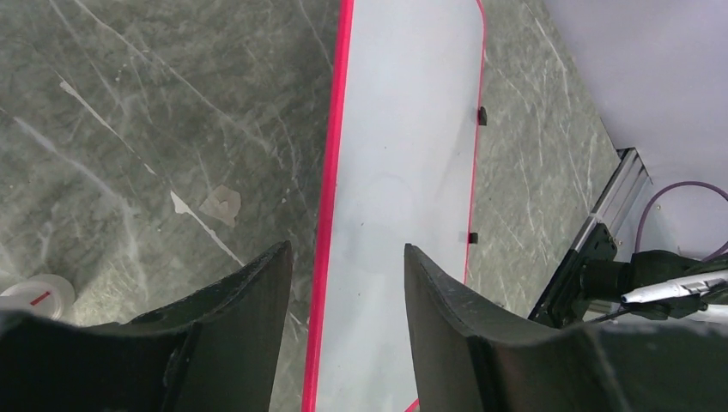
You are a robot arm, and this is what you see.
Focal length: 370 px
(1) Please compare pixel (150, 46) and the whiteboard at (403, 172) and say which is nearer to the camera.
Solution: The whiteboard at (403, 172).
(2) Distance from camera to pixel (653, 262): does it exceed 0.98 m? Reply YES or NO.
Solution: NO.
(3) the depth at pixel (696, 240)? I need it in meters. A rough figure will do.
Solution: I'd say 0.75 m.
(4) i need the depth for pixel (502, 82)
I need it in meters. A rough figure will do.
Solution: Roughly 0.52 m from the viewpoint.
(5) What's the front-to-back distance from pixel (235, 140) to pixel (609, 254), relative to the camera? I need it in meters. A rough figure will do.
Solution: About 0.29 m further away.
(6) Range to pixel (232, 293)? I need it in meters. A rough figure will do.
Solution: It's roughly 0.09 m from the lens.
